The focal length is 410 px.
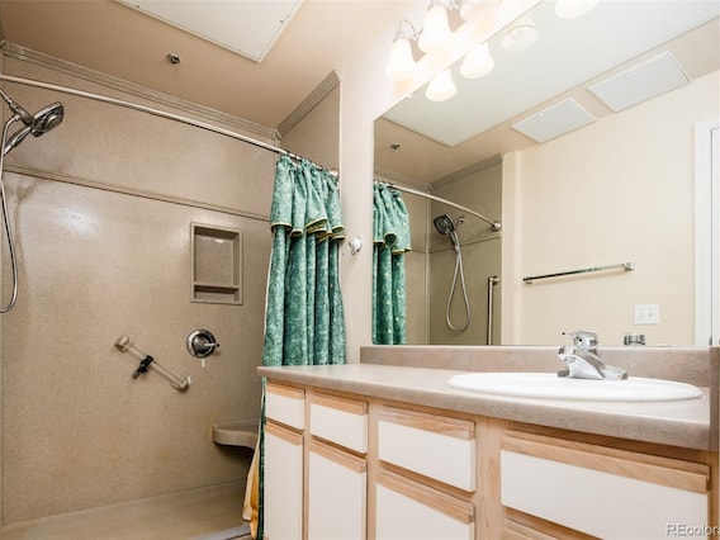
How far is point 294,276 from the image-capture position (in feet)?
6.53

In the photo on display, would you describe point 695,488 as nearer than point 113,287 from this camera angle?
Yes

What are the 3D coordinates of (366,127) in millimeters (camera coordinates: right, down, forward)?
(34, -736, 2093)

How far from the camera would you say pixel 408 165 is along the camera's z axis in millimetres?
1902

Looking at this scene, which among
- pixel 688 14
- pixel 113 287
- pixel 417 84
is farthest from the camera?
pixel 113 287

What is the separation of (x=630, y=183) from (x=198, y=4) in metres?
1.88

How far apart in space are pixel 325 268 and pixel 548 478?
4.96ft

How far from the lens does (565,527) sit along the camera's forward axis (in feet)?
2.21

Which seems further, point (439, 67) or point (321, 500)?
point (439, 67)

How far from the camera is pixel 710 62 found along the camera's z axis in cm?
102

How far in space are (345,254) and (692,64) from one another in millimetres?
1506

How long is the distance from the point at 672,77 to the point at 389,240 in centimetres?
117

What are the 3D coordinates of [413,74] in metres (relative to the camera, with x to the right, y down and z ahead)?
(0.24, -0.89, 1.85)

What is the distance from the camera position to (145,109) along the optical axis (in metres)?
1.77

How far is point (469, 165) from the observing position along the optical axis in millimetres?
1640

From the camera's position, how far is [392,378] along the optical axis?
1.21 meters

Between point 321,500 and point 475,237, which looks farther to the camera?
point 475,237

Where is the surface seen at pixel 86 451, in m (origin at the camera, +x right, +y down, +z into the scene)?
(-1.49, 0.99, 2.15)

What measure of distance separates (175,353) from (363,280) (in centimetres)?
130

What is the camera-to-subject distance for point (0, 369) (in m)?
1.95

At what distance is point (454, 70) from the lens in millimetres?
1672

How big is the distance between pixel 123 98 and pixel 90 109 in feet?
0.70

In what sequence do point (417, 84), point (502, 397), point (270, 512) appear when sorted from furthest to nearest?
point (417, 84)
point (270, 512)
point (502, 397)
